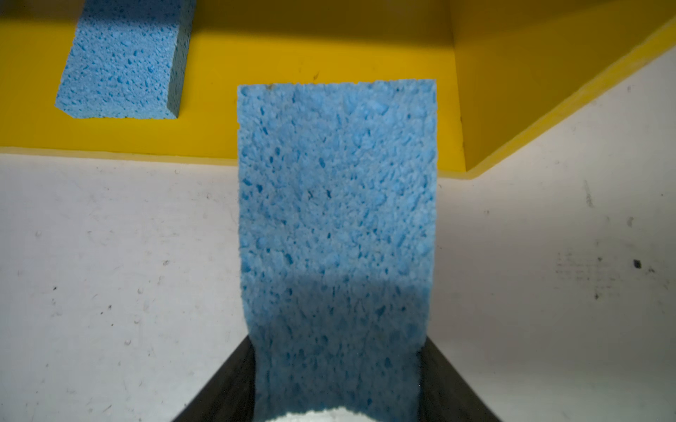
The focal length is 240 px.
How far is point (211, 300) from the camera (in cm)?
15.8
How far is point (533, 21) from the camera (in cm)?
11.8
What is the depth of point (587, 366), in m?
0.155
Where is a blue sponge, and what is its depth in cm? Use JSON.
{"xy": [339, 145], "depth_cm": 8.7}
